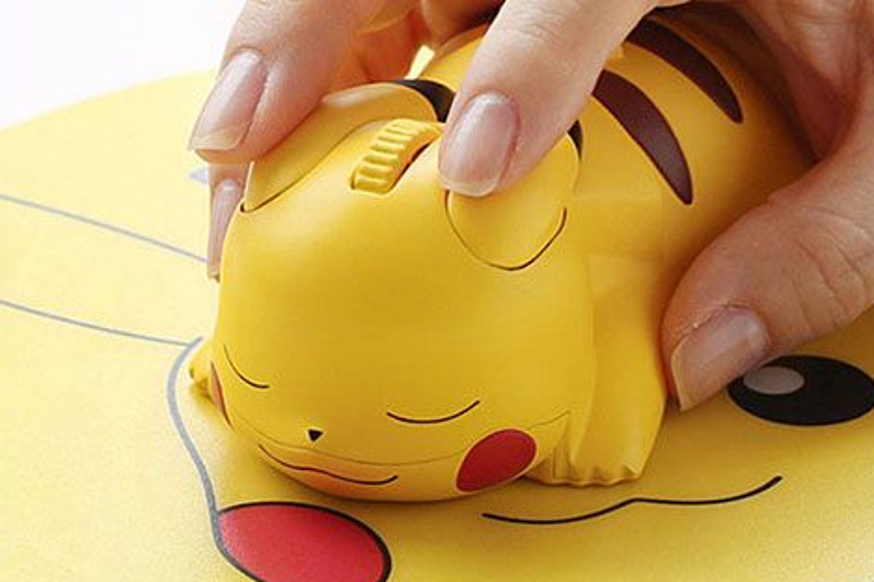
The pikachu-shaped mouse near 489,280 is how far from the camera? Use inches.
about 17.5 in
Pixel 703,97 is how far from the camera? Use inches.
about 19.7 in
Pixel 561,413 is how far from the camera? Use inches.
about 18.0 in
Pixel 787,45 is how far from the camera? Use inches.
about 20.1 in
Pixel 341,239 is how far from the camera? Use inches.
about 17.4 in
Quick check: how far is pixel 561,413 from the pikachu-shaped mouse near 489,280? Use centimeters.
about 2.6 cm
